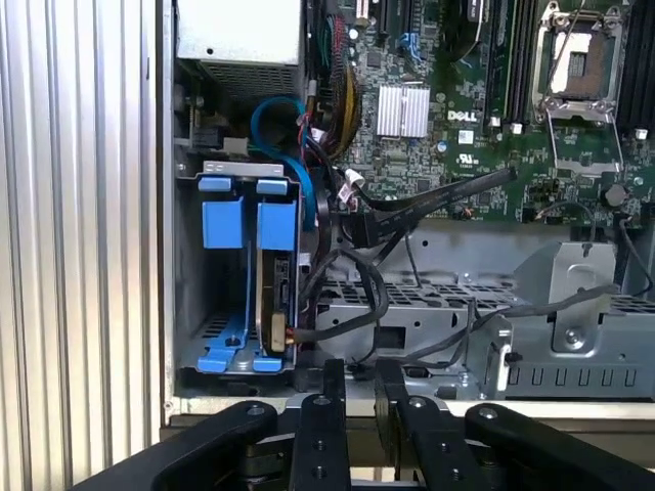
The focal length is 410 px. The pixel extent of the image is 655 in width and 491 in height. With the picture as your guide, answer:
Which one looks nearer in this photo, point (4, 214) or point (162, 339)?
point (162, 339)

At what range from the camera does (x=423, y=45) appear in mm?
346

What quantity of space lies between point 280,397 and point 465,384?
0.129m

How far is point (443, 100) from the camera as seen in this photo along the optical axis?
35.3 cm

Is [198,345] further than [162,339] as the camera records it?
Yes

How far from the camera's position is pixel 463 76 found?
13.82 inches

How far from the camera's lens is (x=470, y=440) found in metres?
0.110

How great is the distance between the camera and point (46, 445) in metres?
0.396

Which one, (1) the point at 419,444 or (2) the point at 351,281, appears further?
(2) the point at 351,281

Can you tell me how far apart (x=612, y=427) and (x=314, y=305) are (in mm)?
199

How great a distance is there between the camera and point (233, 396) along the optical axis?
0.228 meters

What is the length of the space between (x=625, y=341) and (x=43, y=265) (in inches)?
19.76

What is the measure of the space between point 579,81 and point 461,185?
139 millimetres

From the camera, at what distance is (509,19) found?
328mm

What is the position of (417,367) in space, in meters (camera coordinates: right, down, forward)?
(0.063, 0.084, 0.288)

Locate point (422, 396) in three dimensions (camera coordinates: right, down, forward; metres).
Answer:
(0.029, 0.045, 0.125)

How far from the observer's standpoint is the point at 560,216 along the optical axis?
1.226ft
